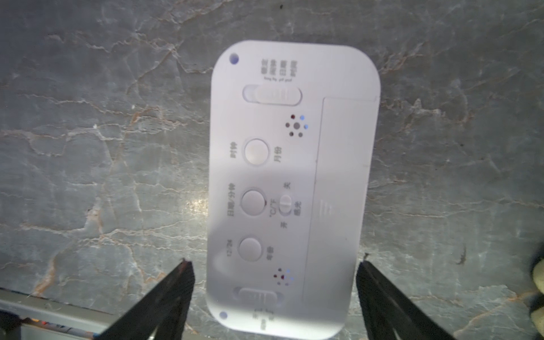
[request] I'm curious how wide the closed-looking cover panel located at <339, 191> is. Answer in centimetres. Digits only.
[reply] 2.4
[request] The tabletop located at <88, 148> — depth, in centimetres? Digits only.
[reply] 14.5
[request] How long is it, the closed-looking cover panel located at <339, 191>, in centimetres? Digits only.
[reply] 9.5
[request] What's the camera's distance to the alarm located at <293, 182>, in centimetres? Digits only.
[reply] 9.1
